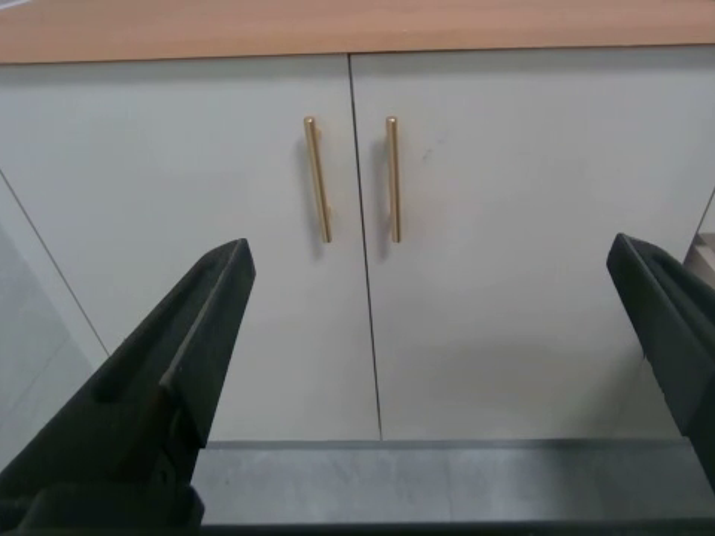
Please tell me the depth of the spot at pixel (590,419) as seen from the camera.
0.767 m

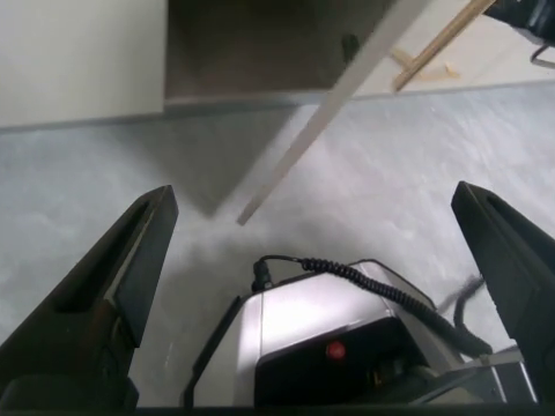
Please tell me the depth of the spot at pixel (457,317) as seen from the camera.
0.987 m

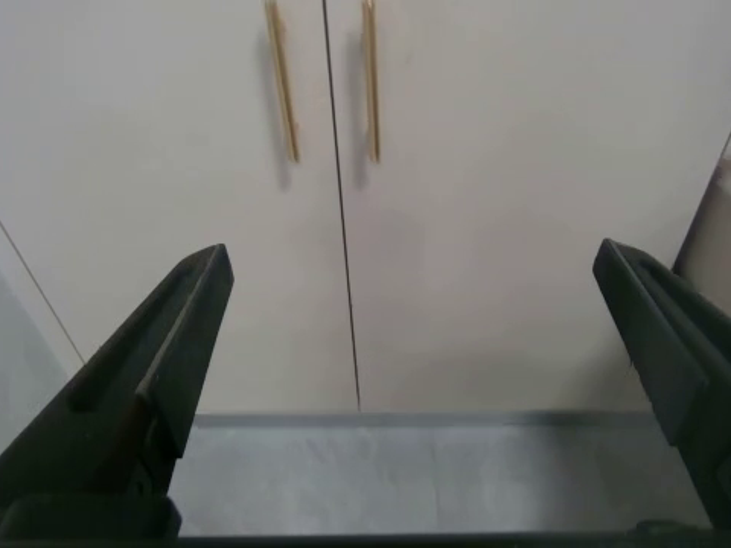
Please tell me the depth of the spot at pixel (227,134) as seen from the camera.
0.479 m

